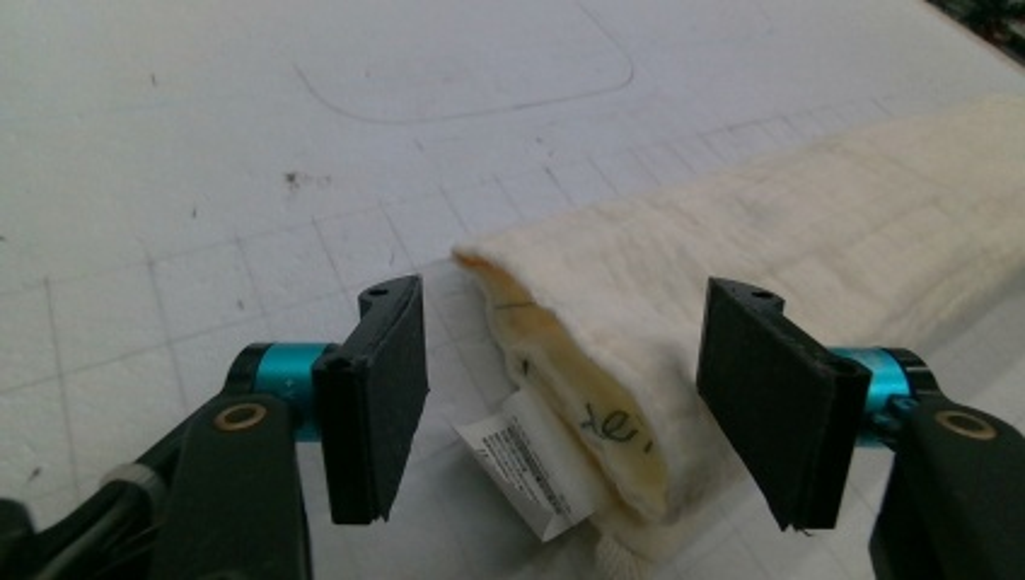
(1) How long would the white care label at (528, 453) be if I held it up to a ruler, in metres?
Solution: 0.027
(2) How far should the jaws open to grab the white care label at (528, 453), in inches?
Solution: 0.7
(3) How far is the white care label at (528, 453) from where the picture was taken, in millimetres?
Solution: 113
